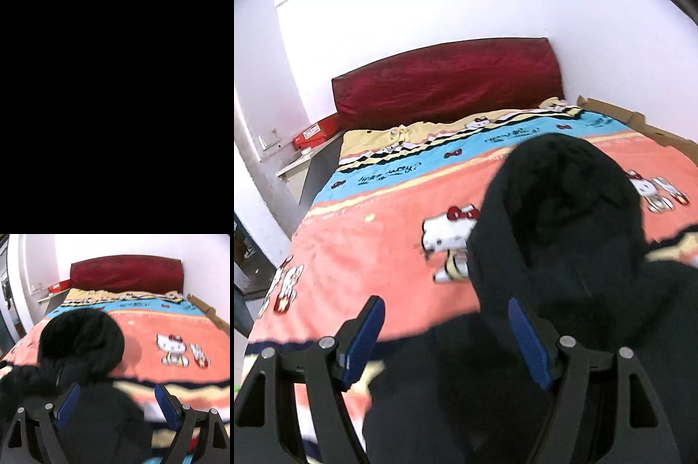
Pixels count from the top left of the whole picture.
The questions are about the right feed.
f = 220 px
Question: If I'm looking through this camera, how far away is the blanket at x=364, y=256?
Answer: 404 mm.

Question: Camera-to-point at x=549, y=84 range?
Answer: 1141 mm.

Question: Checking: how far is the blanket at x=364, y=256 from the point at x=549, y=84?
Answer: 1488 mm.

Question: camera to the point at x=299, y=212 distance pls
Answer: 952 mm.

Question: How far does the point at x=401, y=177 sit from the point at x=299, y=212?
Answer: 715 mm.

